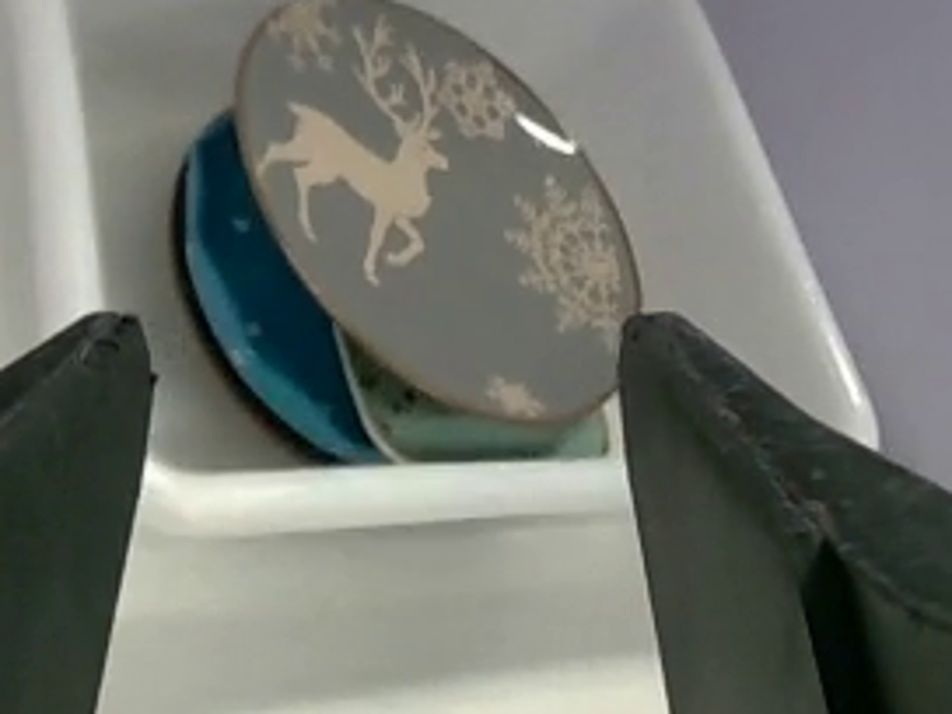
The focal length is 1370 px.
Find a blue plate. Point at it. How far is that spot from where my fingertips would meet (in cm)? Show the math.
Where the fingertips would meet: at (376, 337), depth ≈ 14.9 cm
Blue plate: at (260, 316), depth ≈ 52.3 cm
Ahead = object depth - fingertip depth = 52.3 - 14.9 = 37.4 cm
Right of the fingertips ≈ -5.9 cm
Down from the fingertips ≈ 3.3 cm
Distance = √(ahead² + right² + down²) = √(37.4² + (-5.9)² + 3.3²) = 38.0 cm
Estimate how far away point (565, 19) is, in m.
0.740
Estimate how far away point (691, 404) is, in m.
0.112
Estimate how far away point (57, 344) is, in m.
0.133
